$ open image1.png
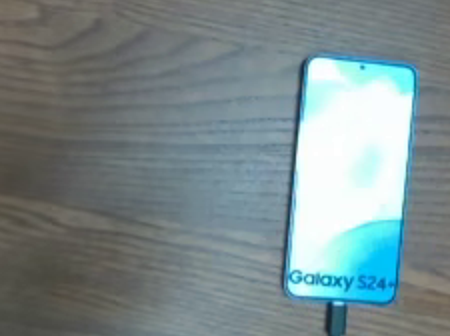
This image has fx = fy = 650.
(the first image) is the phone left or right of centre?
Right
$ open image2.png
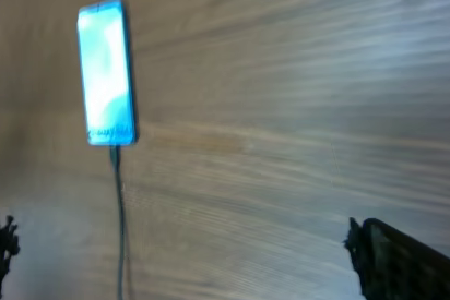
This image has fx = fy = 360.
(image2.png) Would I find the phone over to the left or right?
Left
